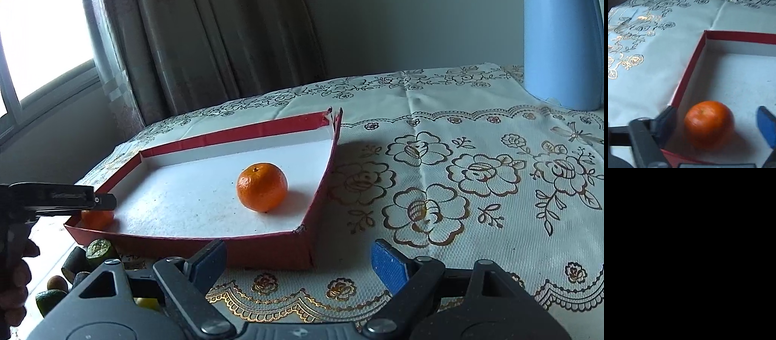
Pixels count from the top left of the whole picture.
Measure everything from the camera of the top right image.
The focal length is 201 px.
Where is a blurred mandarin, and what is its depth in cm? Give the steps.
Location: (709, 123)
Edge pixels: (684, 126), (734, 124)
Apparent size = sqrt((734 - 684)^2 + (126 - 124)^2) = 50 px
Real size: about 4.2 cm
Distance from the camera = focal length * real size / apparent size = 201 * 4.2 / 50 = 16.9 cm
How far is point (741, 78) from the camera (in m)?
0.25
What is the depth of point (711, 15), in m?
0.40
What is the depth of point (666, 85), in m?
0.24
